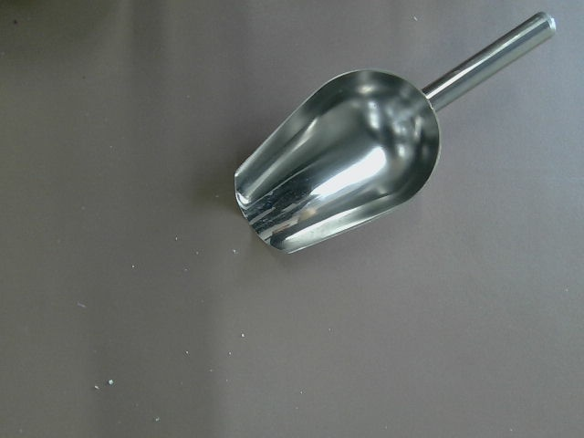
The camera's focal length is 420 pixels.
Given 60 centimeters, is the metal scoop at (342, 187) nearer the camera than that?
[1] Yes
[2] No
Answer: 1
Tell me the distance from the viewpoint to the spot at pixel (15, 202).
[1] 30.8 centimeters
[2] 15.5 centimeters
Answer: 1
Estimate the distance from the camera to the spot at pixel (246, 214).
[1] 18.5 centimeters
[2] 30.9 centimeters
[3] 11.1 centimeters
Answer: 2
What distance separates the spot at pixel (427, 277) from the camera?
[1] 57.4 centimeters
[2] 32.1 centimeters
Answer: 2
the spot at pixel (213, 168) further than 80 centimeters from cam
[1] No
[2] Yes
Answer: 1
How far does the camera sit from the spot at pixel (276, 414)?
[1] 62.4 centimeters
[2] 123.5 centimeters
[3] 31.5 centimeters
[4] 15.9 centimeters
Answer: 3
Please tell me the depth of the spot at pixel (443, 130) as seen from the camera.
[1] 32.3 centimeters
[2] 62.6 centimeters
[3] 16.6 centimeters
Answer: 1
